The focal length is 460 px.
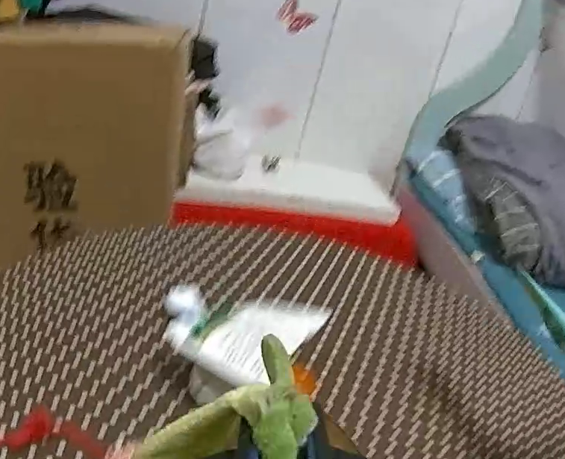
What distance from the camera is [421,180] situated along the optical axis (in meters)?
1.535

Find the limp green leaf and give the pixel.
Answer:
[274, 447]

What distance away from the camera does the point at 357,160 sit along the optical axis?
5.336 ft

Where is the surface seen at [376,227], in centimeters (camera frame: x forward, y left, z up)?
(135.7, -28.0, 1.0)

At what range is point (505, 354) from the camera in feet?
1.197

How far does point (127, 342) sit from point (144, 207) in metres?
0.574

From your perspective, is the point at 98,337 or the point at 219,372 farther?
the point at 98,337

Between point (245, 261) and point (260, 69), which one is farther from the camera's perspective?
point (260, 69)

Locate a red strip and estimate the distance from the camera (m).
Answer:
[13,439], 0.202 m

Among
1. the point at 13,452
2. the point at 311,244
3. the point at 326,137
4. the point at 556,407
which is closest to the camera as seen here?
the point at 13,452

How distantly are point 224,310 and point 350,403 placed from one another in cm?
11.9

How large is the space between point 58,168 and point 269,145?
2.920 ft

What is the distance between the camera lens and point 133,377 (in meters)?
0.267

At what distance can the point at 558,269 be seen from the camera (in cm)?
106.8

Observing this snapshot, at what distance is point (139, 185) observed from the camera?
0.808 meters

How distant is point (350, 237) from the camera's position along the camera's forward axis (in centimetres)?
135.1

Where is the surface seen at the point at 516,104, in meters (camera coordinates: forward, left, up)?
(1.563, -0.890, 0.509)

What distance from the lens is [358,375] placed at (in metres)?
0.309

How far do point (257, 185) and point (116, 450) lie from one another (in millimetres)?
1134
